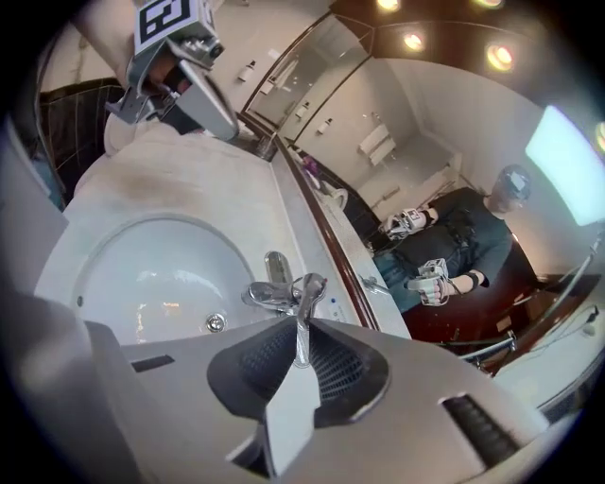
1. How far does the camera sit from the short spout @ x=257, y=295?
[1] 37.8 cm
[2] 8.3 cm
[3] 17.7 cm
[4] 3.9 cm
3
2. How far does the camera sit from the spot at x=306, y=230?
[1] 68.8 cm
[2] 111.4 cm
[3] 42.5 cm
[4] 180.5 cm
3
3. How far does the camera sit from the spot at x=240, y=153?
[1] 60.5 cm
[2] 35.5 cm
1
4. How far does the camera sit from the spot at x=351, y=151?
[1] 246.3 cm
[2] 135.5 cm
2
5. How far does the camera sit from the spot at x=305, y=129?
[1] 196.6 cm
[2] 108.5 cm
2
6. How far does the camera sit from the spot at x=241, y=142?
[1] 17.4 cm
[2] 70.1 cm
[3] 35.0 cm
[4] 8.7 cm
2
